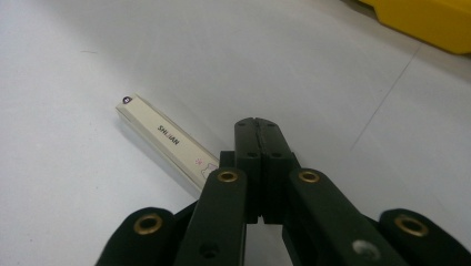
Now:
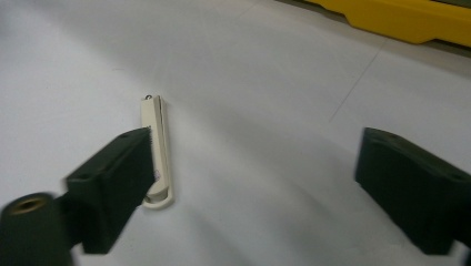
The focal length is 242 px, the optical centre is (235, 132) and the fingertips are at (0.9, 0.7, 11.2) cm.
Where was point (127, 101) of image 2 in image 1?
[97, 98]
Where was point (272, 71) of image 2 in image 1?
[283, 73]
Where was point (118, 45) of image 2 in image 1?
[91, 19]
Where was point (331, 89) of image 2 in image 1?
[354, 105]
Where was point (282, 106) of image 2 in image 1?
[294, 124]
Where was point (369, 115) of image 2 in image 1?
[399, 145]
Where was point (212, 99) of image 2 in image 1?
[207, 104]
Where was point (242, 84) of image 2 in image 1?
[245, 88]
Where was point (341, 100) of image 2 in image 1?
[366, 121]
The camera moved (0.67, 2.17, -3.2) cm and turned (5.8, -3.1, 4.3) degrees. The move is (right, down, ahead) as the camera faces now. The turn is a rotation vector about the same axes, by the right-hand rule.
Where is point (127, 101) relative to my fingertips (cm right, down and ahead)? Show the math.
Same point in image 1: (97, 98)
Lens distortion: small
Without the rotation = (97, 98) rotated by (-5.8, 3.1, -4.3) degrees = (114, 133)
Parallax in y = 133 - 101 = 32 px
Pixels from centre = 133 - 132 = 1 px
Depth = (focal length · move down - pixels from centre · move ahead) / parallax = (242 · 2.17 - 1 · (-3.2)) / 32 = (525.14 - (-3.2)) / 32 = 528.34 / 32 = 16.5 cm
Right of the camera = (x - centre x) · depth / focal length = (127 - 235) · 16.5 / 242 = -7.4 cm
Down from the camera = (y - centre y) · depth / focal length = (101 - 132) · 16.5 / 242 = -2.1 cm
From the fingertips = (right, down, depth) - fingertips = (-7.4, -2.1, 16.5) - (0.9, 0.7, 11.2) = (-8.3, -2.8, 5.3) cm
Between the fingers? no
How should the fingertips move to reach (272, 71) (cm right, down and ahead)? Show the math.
Same point in image 1: (283, 73)
Lens distortion: small
Without the rotation = (283, 73) rotated by (-5.8, 3.1, -4.3) degrees = (292, 94)
Parallax in y = 94 - 71 = 23 px
Pixels from centre = 94 - 132 = -38 px
Depth = (focal length · move down - pixels from centre · move ahead) / parallax = (242 · 2.17 - (-38) · (-3.2)) / 23 = (525.14 - 121.6) / 23 = 403.54 / 23 = 17.5 cm
Right of the camera = (x - centre x) · depth / focal length = (272 - 235) · 17.5 / 242 = 2.7 cm
Down from the camera = (y - centre y) · depth / focal length = (71 - 132) · 17.5 / 242 = -4.4 cm
From the fingertips = (right, down, depth) - fingertips = (2.7, -4.4, 17.5) - (0.9, 0.7, 11.2) = (1.8, -5.1, 6.3) cm
Between the fingers? no
